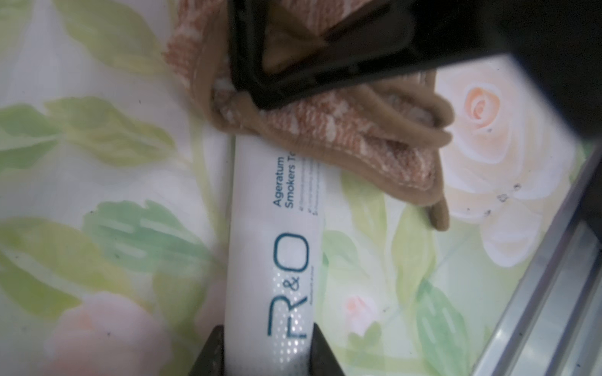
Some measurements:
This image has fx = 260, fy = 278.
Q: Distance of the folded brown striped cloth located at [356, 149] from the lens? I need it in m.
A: ~0.097 meters
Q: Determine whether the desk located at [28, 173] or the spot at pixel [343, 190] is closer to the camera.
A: the desk located at [28, 173]
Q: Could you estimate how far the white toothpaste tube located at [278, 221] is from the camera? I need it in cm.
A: ~8.7 centimeters
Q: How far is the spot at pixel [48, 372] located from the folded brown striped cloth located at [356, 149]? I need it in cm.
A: ~12.1 centimeters
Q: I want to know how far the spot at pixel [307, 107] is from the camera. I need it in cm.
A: ~9.2 centimeters
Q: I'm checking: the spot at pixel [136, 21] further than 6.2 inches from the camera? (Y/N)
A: N
